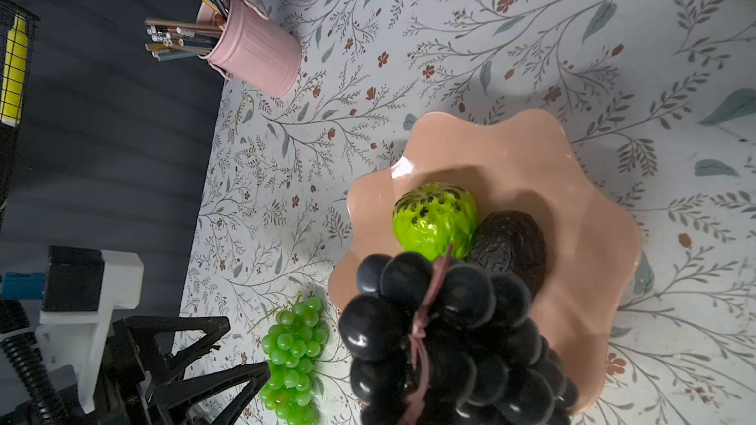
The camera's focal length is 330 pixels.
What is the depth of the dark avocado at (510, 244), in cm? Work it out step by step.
True size ≈ 5.7 cm
Edges: (478, 226), (545, 263)
Size in pixels = √((545 − 478)² + (263 − 226)²) = 77 px
Distance from the camera = focal length × true size / size in pixels = 330 × 5.7 / 77 = 24.4 cm
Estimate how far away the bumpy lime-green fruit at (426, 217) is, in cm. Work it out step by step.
True size ≈ 6.8 cm
Edges: (394, 207), (472, 232)
Size in pixels = √((472 − 394)² + (232 − 207)²) = 82 px
Distance from the camera = focal length × true size / size in pixels = 330 × 6.8 / 82 = 27.4 cm
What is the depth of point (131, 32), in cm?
55.8
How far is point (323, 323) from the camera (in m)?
0.43
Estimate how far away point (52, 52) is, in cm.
49.2
